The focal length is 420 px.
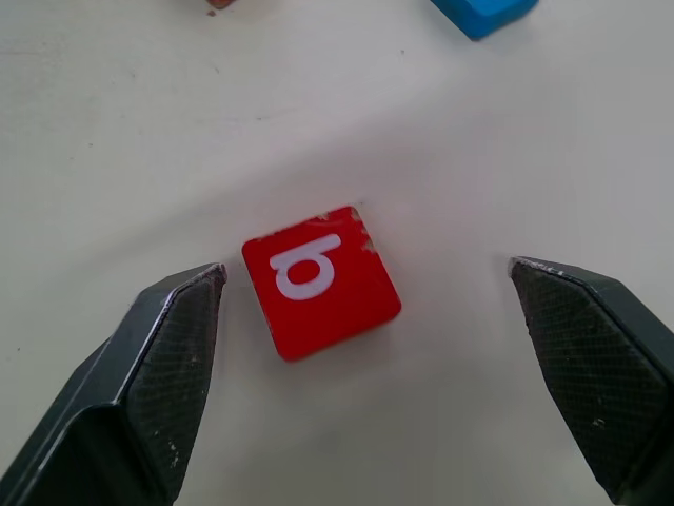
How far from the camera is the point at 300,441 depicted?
0.306 feet

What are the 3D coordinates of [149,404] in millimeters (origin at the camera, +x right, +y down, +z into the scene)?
(-28, 23, 62)

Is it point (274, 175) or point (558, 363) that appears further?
point (274, 175)

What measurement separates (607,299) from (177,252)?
0.319 ft

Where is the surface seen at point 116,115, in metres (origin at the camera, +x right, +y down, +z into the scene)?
(-0.065, -0.041, 0.124)

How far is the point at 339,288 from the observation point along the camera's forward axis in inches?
3.90

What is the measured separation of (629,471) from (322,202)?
8.7cm

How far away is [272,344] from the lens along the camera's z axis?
10.3 centimetres

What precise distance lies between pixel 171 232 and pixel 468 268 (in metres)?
0.080

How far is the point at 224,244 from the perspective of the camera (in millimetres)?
112

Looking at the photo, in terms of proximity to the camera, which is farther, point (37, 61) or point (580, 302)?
point (37, 61)

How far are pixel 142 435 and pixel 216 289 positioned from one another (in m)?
0.044

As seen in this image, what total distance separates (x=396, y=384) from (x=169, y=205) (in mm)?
77

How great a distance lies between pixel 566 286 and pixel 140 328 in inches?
3.00

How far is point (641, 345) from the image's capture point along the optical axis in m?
0.062

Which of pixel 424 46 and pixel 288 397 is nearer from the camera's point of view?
pixel 288 397

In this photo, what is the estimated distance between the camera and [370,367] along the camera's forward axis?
4.00 inches

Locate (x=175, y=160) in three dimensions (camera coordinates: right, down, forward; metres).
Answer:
(-0.045, -0.027, 0.120)

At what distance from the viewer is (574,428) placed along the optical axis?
75 mm

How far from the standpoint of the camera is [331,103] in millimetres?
128

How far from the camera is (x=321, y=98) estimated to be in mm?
129
